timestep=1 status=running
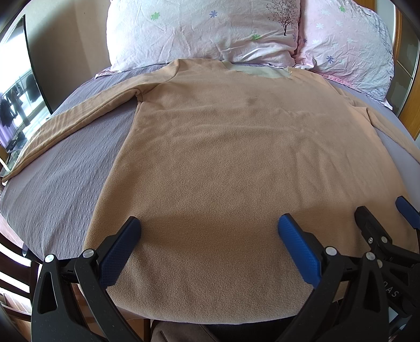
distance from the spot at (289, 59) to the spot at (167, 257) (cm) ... 49
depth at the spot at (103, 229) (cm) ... 10
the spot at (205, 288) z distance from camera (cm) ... 8
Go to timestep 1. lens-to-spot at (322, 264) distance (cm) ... 5
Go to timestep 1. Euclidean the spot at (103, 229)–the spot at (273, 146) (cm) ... 17
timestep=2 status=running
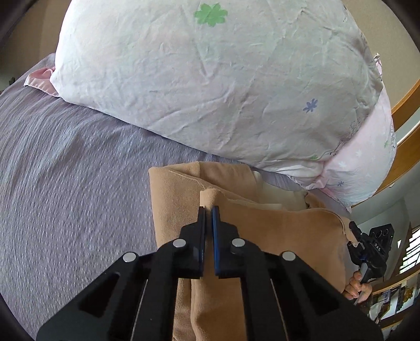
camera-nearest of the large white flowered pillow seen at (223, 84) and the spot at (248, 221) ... large white flowered pillow seen at (223, 84)
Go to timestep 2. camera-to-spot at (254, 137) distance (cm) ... 17
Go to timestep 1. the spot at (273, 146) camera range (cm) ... 16
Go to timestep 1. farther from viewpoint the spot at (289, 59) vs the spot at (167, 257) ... spot at (289, 59)
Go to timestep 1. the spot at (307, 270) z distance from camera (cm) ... 6
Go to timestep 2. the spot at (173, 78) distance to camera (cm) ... 11
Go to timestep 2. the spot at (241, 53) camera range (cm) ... 10
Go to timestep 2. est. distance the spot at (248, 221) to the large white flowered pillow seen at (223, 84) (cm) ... 13
